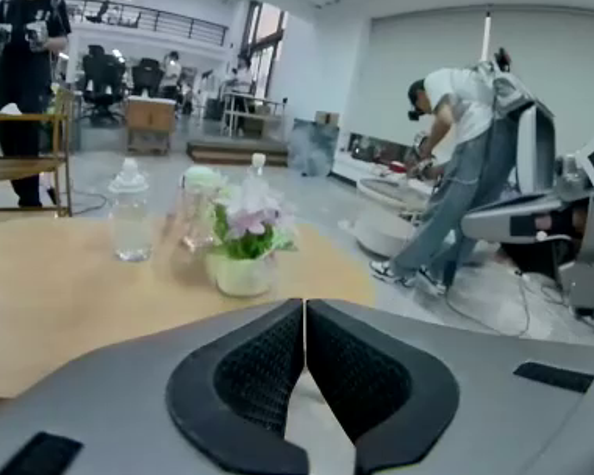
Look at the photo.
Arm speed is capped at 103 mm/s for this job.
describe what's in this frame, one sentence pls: A gripper points toward a light wood table with bottles and a potted plant on it, in a big bright workspace where a person on the right leans over some equipment.
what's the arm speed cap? 103 mm/s
How far back from the lens is the flower pot @ (243,253)? 0.41 meters
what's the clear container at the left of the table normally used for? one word Drinking
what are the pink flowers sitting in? The pink flowers are in a small pale pot.
